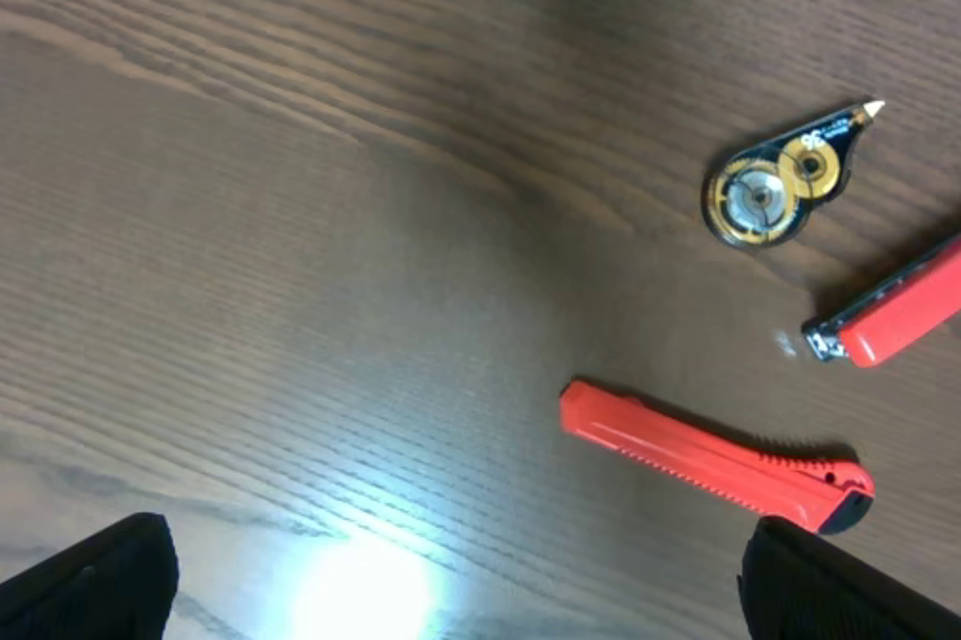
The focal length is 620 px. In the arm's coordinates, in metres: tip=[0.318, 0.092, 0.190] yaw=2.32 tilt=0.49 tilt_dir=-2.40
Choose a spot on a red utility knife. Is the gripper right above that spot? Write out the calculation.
Red utility knife: at (819, 492)
Going straight down, the gripper lands at: (447, 415)
Gap right in the picture ≈ 0.170 m
Gap up in the picture ≈ -0.031 m
Picture right, in the arm's axes = (cos(yaw), sin(yaw)) = (cos(2.32), sin(2.32)) = (-0.681, 0.732)
Picture up, in the arm's axes = (-sin(yaw), cos(yaw)) = (-0.732, -0.681)
Move = gap right × picture right + gap up × picture up = 0.170 × (-0.681, 0.732) + (-0.031) × (-0.732, -0.681) = (-0.093, 0.146) m
New position = tip + move = (0.318, 0.092) + (-0.093, 0.146) = (0.225, 0.238) m
Distance to move = √((-0.093)² + 0.146²) = 0.173 m
Lined up (within 0.02 m)? 0.173 ≥ 0.02, so no
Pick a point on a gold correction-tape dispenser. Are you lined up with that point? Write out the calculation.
Gold correction-tape dispenser: at (784, 176)
Going straight down, the gripper lands at: (447, 415)
Gap right in the picture ≈ 0.155 m
Gap up in the picture ≈ 0.114 m
Picture right, in the arm's axes = (cos(yaw), sin(yaw)) = (cos(2.32), sin(2.32)) = (-0.681, 0.732)
Picture up, in the arm's axes = (-sin(yaw), cos(yaw)) = (-0.732, -0.681)
Move = gap right × picture right + gap up × picture up = 0.155 × (-0.681, 0.732) + 0.114 × (-0.732, -0.681) = (-0.189, 0.036) m
New position = tip + move = (0.318, 0.092) + (-0.189, 0.036) = (0.129, 0.128) m
Distance to move = √((-0.189)² + 0.036²) = 0.192 m
Lined up (within 0.02 m)? 0.192 ≥ 0.02, so no
